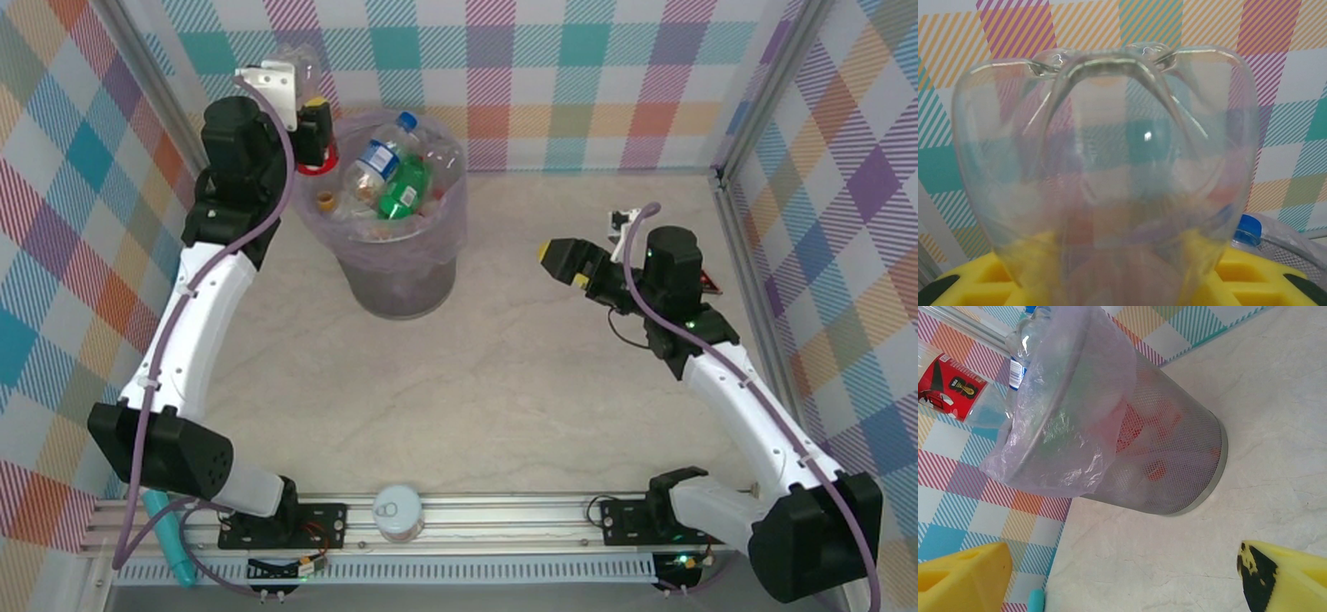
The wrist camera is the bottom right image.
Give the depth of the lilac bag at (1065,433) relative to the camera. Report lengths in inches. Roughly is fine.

9

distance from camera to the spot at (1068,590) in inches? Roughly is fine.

24

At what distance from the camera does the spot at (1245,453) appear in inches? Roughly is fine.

14

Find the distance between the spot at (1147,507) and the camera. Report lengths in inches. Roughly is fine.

15

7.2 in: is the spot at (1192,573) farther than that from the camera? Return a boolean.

true

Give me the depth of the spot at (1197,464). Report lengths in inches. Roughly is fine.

14

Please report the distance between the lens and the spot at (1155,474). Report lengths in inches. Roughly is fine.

13

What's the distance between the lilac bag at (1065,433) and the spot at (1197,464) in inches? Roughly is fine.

8

